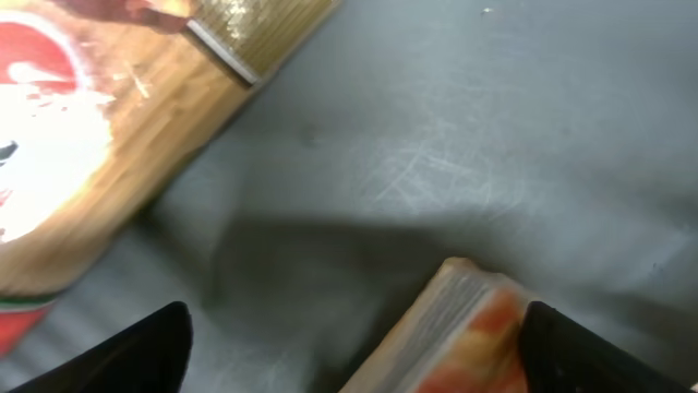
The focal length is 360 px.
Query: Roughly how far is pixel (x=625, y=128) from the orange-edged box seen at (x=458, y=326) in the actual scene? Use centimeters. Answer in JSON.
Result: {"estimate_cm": 7.4}
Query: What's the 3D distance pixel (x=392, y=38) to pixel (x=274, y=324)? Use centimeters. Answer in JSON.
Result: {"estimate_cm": 9.0}
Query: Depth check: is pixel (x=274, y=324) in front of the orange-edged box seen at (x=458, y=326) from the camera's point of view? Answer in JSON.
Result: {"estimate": false}
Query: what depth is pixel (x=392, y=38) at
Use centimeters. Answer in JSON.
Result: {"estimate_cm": 9.5}
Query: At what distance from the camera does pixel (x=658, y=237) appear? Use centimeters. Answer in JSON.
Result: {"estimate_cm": 10.2}
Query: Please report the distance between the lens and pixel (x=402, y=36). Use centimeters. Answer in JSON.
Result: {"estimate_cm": 9.5}
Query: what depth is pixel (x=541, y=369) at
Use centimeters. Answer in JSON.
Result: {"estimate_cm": 8.3}
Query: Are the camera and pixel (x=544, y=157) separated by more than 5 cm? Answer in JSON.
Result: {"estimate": true}
